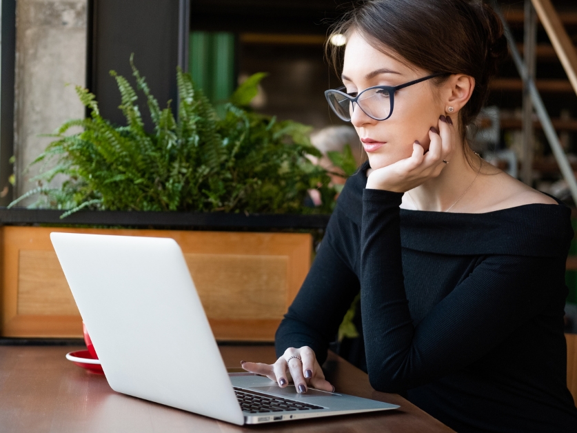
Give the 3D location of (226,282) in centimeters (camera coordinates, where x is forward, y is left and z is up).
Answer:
(162, 14, -15)

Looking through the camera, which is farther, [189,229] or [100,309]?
[189,229]

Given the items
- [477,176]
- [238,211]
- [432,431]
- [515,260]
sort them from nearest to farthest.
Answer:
[432,431] < [515,260] < [477,176] < [238,211]

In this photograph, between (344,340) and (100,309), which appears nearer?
(100,309)

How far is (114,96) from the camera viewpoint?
6.22 feet

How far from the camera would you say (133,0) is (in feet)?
6.27

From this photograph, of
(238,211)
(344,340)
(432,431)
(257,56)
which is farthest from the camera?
(257,56)

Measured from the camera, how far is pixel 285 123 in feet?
6.30

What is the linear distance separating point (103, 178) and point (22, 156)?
1.47 feet

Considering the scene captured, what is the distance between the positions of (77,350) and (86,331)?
13cm

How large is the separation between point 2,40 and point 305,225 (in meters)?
0.97

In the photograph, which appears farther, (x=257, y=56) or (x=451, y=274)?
(x=257, y=56)

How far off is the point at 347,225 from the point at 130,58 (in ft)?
2.44

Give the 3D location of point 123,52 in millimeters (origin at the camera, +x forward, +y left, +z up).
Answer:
(1905, 455, 452)

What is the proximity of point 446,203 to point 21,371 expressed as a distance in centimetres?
87

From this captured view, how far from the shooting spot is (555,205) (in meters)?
1.27

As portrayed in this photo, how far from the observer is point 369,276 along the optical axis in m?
1.20

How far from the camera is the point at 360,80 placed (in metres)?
1.29

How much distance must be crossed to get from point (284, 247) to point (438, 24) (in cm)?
63

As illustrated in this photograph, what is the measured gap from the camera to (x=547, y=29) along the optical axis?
3486 millimetres

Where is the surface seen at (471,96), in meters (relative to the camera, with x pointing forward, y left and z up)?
(1.40, -0.37, 0.24)

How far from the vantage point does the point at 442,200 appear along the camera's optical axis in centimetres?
143

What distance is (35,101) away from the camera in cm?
188
